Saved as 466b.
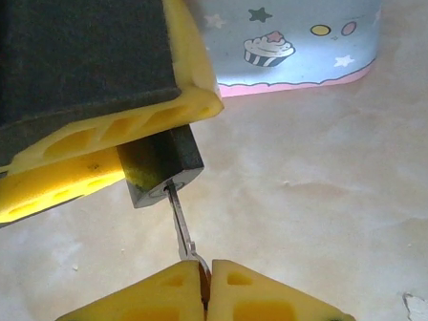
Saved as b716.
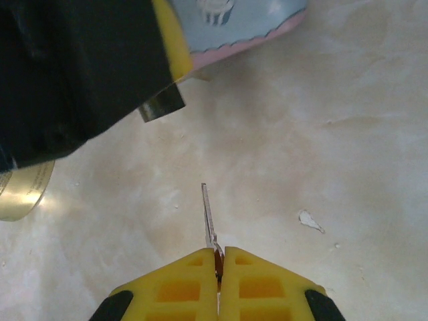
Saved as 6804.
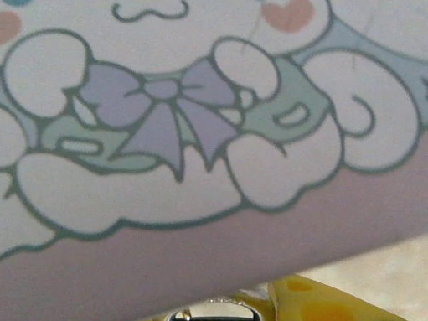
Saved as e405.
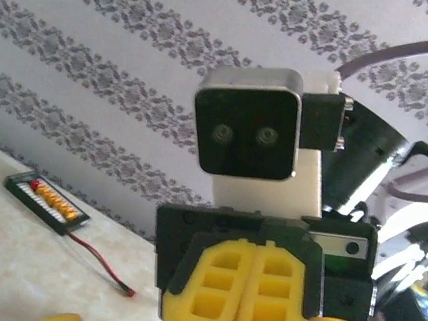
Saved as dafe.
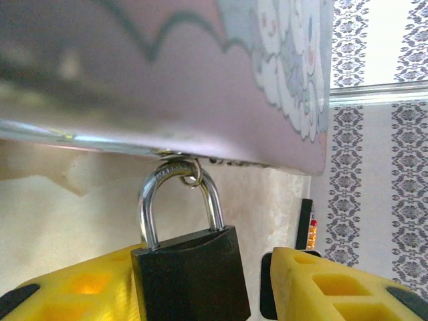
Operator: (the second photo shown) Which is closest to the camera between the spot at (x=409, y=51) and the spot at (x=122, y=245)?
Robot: The spot at (x=409, y=51).
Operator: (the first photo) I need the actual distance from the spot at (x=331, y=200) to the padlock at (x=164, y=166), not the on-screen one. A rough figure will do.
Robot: About 6 cm.
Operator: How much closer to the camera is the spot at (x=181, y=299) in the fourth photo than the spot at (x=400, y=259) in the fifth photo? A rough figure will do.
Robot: 42 cm.
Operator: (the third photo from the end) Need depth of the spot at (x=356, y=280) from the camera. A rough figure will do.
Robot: About 14 cm.
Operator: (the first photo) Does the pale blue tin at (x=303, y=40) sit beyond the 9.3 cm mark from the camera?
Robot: Yes.
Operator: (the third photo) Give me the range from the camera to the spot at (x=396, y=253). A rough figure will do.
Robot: About 15 cm.
